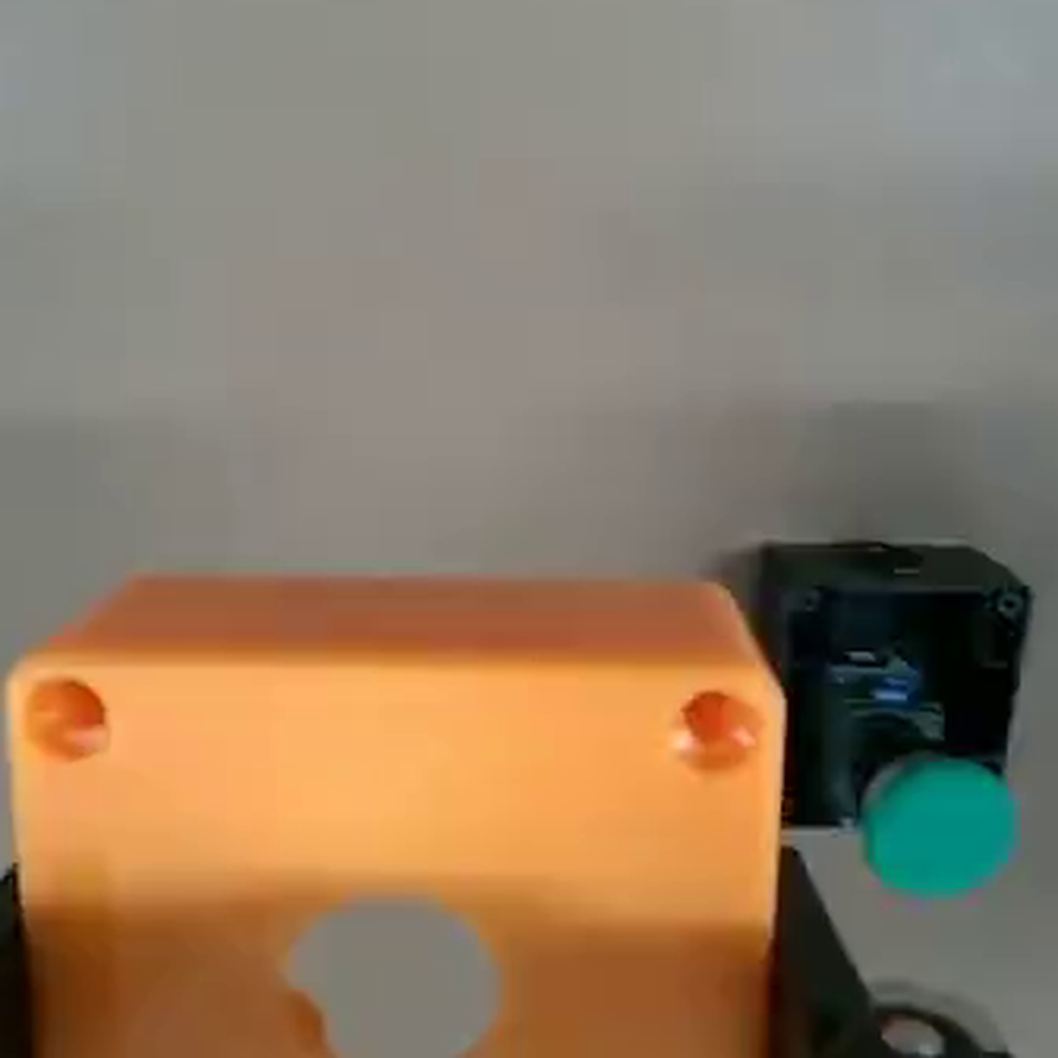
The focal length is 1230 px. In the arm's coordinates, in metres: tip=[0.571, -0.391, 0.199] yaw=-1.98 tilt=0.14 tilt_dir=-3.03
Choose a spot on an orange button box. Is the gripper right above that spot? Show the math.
Orange button box: pixel (398, 791)
Going straight down, the gripper lands at: (419, 873)
Gap right in the picture ≈ -0.002 m
Gap up in the picture ≈ 0.029 m
Picture right, in the arm's axes = (cos(yaw), sin(yaw)) = (cos(-1.98), sin(-1.98)) = (-0.398, -0.917)
Picture up, in the arm's axes = (-sin(yaw), cos(yaw)) = (0.917, -0.398)
Move = gap right × picture right + gap up × picture up = -0.002 × (-0.398, -0.917) + 0.029 × (0.917, -0.398) = (0.027, -0.010) m
New position = tip + move = (0.571, -0.391) + (0.027, -0.010) = (0.598, -0.401) m
Length of the move = √(0.027² + (-0.010)²) = 0.029 m
Lined up (within 0.02 m)? 0.029 ≥ 0.02, so no
